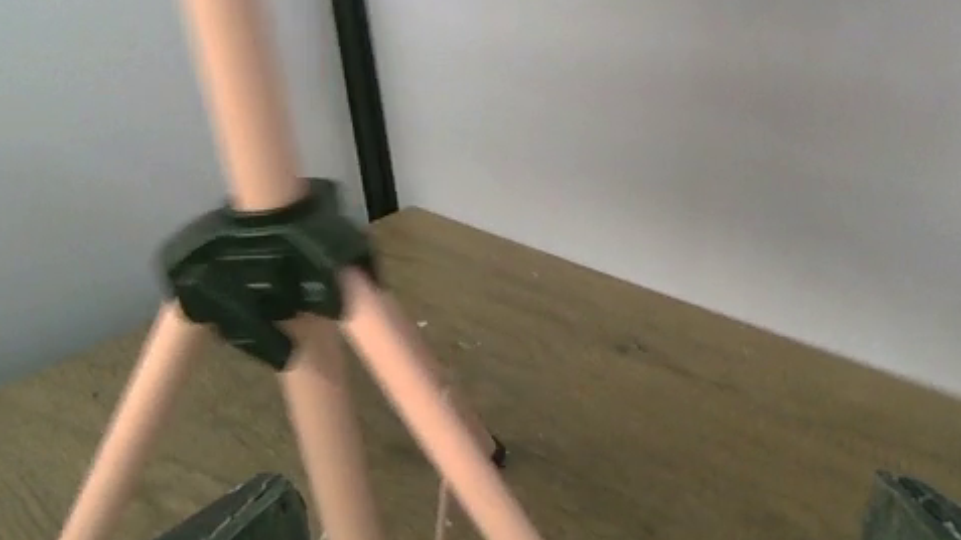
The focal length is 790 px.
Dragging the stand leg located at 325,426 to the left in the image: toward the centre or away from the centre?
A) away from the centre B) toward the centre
A
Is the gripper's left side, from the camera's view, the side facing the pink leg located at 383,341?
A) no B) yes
B
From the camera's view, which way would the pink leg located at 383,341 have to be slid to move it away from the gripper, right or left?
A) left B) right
A
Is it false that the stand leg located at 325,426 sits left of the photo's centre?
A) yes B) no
B
